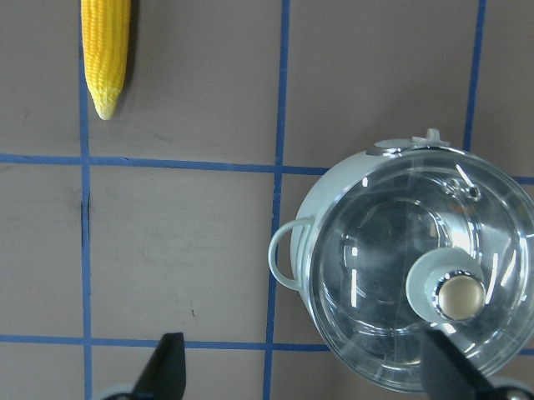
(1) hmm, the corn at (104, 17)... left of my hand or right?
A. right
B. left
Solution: B.
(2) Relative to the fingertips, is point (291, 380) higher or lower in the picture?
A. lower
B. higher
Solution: A.
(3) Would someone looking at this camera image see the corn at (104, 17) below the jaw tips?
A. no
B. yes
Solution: A.
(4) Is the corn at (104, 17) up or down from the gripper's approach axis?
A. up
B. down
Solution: A.
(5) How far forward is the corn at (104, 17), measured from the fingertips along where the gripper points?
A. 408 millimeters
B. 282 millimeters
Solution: B.
